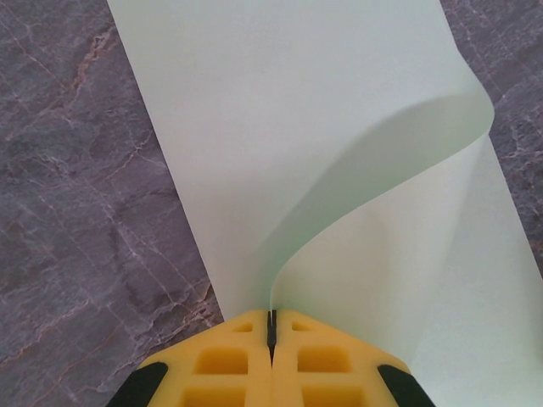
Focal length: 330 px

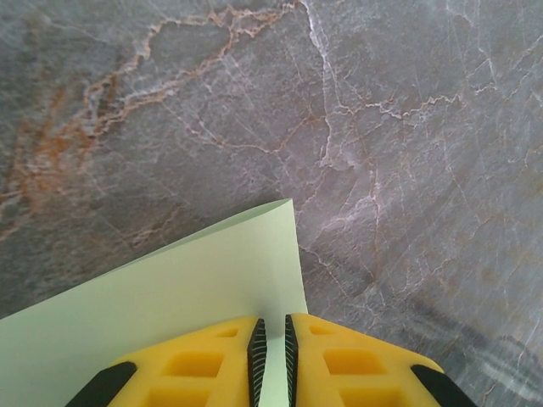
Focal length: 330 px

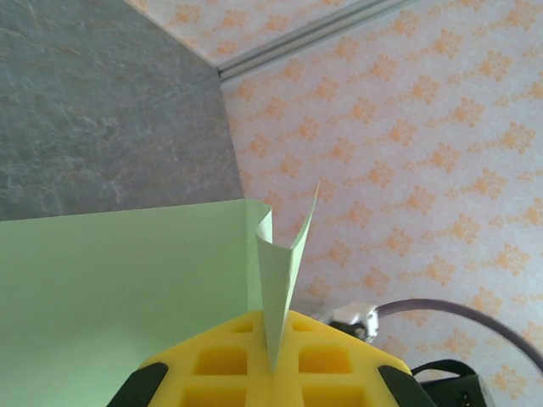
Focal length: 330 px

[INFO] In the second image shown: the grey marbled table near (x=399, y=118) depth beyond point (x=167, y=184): 3.4 centimetres
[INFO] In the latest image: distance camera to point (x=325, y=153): 73.6 centimetres
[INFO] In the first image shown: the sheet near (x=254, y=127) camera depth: 9.7 centimetres
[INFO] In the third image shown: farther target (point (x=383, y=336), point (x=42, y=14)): point (x=383, y=336)
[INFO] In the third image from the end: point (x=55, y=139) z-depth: 9.3 centimetres
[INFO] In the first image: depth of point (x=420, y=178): 10.0 centimetres
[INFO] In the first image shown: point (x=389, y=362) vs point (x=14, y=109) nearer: point (x=389, y=362)
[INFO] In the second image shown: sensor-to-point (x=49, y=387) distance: 6.5 centimetres
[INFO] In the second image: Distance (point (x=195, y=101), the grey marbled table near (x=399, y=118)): 6.6 centimetres
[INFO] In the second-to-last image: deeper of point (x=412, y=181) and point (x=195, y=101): point (x=412, y=181)
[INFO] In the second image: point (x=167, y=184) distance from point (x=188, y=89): 2.0 centimetres
